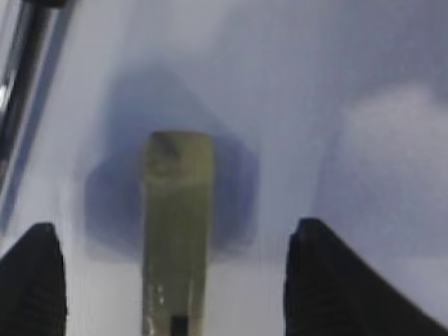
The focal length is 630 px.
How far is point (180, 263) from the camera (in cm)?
11.0
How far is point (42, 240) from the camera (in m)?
0.11
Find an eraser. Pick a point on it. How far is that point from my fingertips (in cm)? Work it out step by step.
Where the fingertips would meet: at (171, 239), depth ≈ 12.1 cm
Eraser: at (175, 232), depth ≈ 10.8 cm
Forward = object depth − fingertip depth = 10.8 − 12.1 = -1.3 cm
Right of the fingertips ≈ 0.1 cm
Down from the fingertips ≈ -0.4 cm
Total distance = √(forward² + right² + down²) = √((-1.3)² + 0.1² + (-0.4)²) = 1.4 cm
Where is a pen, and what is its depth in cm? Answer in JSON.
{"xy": [27, 54], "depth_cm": 11.7}
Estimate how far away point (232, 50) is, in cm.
11.8
